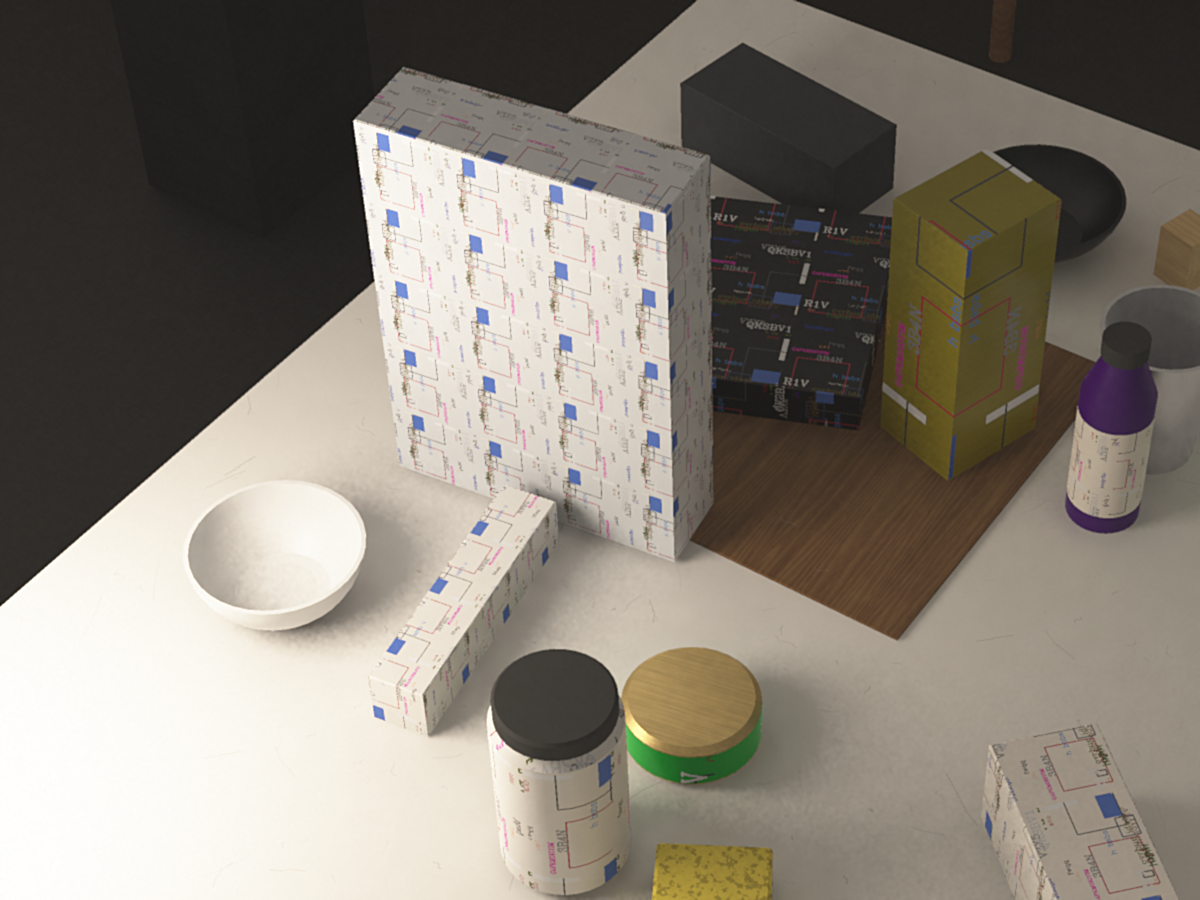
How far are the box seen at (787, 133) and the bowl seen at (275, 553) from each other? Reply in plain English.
Around 0.50 m, point to point.
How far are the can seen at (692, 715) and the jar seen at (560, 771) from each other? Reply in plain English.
Around 0.15 m, point to point.
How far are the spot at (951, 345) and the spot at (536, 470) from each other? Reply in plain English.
Around 0.28 m, point to point.
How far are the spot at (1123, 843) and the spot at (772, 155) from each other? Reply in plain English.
Around 0.67 m, point to point.
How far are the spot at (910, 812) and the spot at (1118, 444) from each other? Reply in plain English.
Around 0.28 m, point to point.
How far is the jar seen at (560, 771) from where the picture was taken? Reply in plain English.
Maybe 1.37 m.
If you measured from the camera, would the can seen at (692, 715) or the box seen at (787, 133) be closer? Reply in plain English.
The can.
